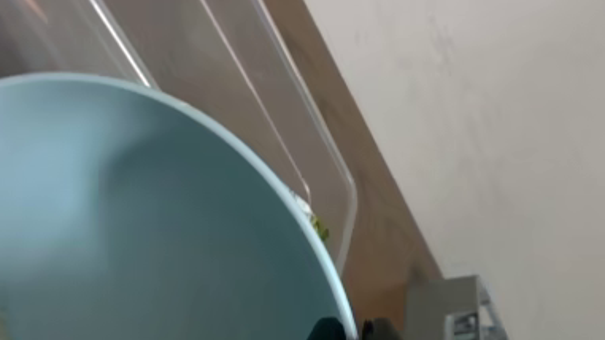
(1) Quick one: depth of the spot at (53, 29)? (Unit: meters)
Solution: Estimated at 0.298 m.
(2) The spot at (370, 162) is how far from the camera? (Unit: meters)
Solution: 0.717 m from the camera.
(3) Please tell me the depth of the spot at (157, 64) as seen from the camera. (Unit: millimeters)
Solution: About 355 mm.
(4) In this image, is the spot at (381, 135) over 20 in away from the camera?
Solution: Yes.
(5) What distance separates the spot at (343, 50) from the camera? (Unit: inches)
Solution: Approximately 26.6 in.
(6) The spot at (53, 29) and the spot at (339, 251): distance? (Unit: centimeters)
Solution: Approximately 20.8 cm.
